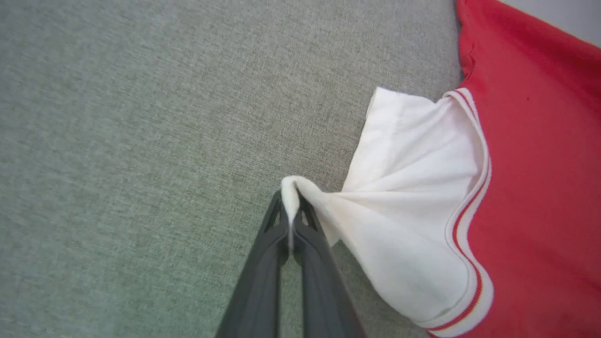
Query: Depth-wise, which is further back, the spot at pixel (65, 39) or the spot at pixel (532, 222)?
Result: the spot at pixel (532, 222)
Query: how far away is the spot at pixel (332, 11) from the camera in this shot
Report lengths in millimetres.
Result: 149 mm
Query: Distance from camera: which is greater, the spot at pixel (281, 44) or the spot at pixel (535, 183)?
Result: the spot at pixel (535, 183)
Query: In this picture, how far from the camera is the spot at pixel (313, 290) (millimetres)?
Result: 61 mm
